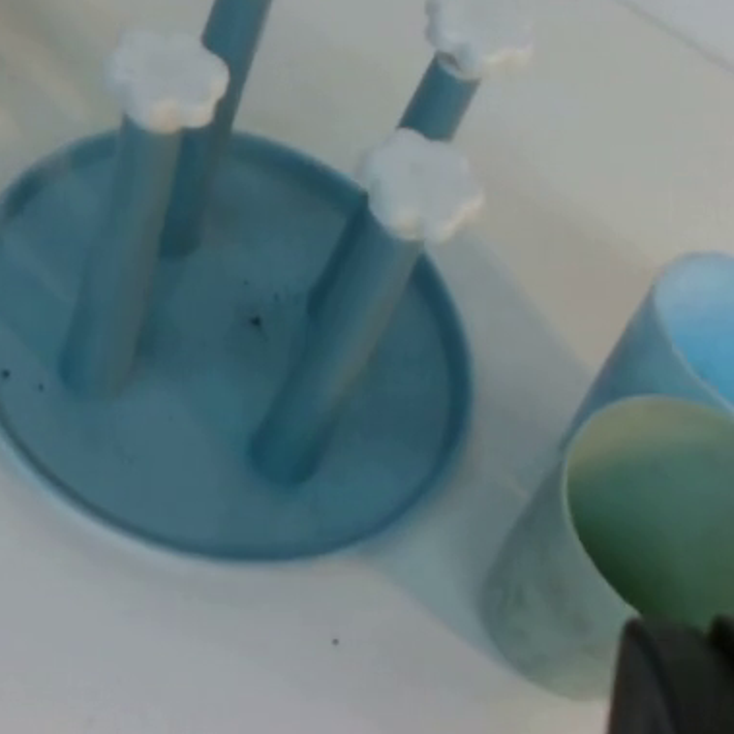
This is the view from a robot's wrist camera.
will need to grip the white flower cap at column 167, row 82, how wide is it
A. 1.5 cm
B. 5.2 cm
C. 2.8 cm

C. 2.8 cm

